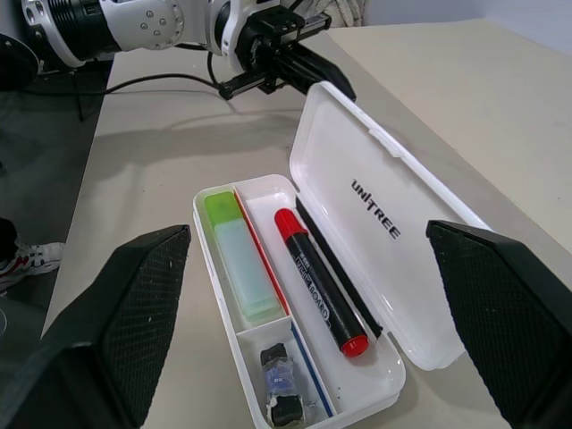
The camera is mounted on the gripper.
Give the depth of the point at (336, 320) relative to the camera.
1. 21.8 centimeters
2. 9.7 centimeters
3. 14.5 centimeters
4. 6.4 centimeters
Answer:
1. 21.8 centimeters
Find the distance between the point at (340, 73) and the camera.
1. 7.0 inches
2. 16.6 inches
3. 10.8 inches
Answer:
3. 10.8 inches
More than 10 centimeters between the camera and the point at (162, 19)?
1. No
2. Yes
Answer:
2. Yes
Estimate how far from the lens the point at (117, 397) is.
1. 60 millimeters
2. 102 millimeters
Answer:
1. 60 millimeters
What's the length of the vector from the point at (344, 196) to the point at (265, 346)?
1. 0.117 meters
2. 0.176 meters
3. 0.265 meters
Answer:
1. 0.117 meters
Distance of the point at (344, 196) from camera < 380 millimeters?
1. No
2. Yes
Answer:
2. Yes
